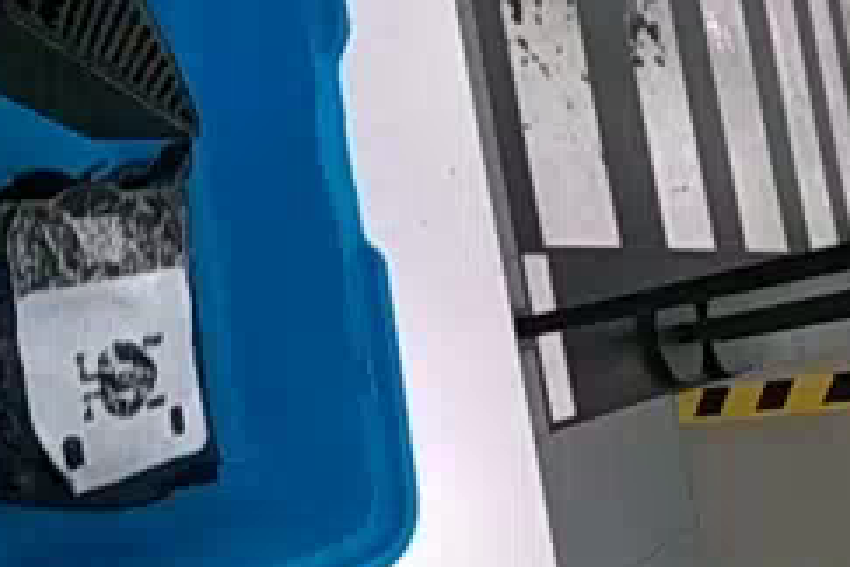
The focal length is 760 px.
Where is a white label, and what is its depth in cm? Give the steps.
Position in the image: (106, 334)
Endpoints: (98, 285), (131, 474)
Apparent span = √((131 − 98)² + (474 − 285)²) = 192 px
Actual span ≈ 6.0 cm
Distance = focal length × actual span ÷ apparent span = 760 × 6.0 ÷ 192 = 23.8 cm
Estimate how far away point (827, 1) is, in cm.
505.4
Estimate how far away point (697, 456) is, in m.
2.33
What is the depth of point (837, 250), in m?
1.29
